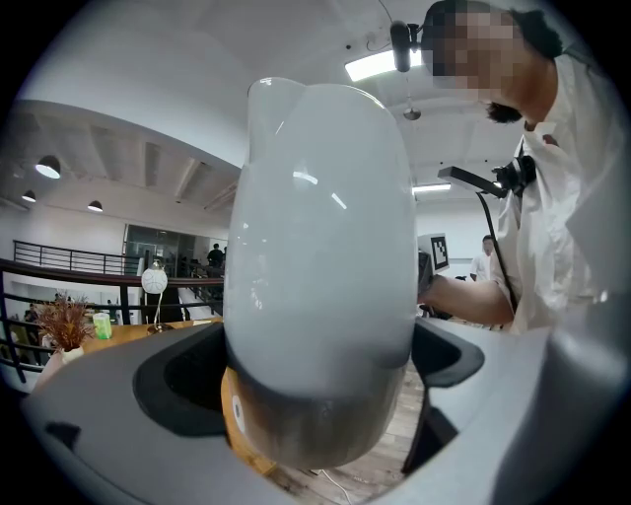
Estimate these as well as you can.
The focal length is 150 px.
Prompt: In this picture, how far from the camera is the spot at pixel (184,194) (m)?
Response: 4.33 m

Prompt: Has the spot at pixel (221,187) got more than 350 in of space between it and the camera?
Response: No

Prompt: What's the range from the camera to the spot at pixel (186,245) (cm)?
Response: 504 cm

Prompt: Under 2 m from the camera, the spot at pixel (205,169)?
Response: No

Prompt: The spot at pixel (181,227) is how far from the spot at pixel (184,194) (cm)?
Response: 128 cm

